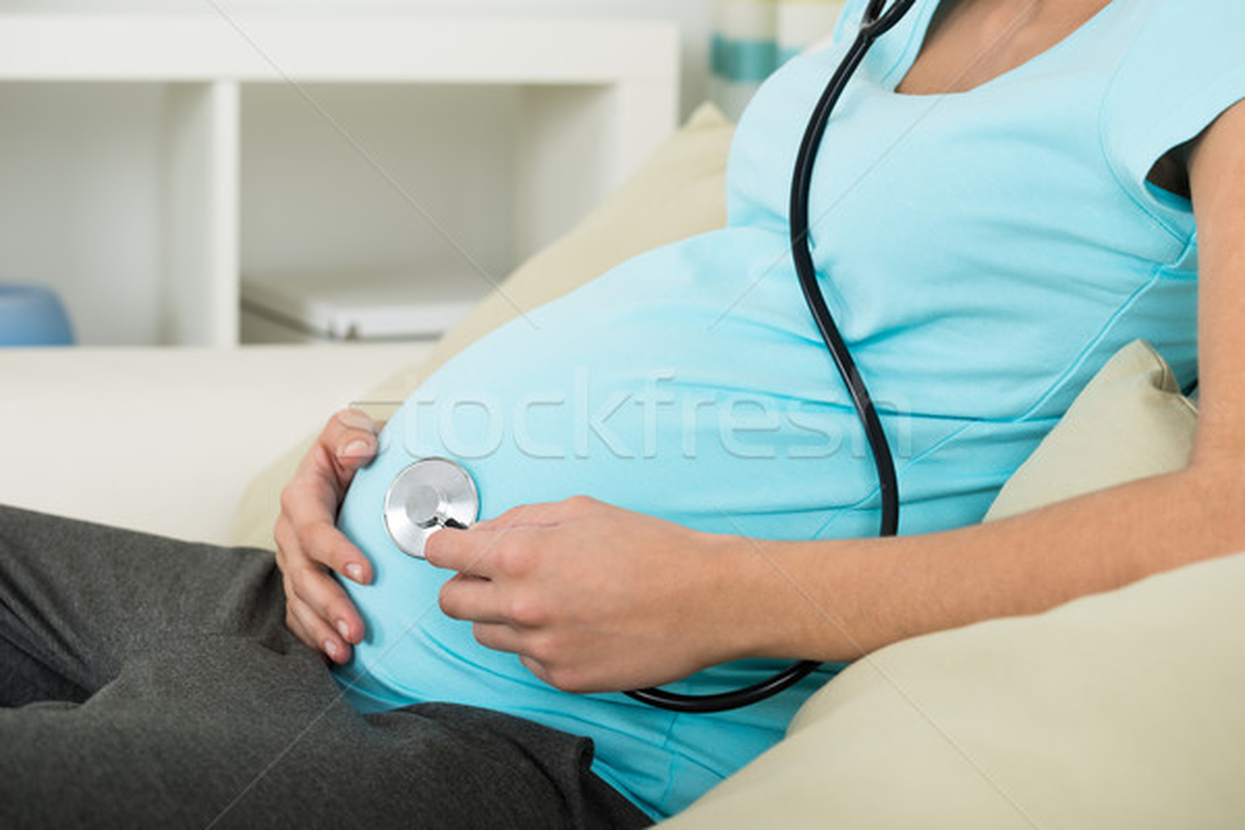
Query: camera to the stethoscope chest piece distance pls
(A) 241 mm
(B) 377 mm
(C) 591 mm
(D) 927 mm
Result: D
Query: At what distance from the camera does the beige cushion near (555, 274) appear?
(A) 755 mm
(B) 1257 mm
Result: B
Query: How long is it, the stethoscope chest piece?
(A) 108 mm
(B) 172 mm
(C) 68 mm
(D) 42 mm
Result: D
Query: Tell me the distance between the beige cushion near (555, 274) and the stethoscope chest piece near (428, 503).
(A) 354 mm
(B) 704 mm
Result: A
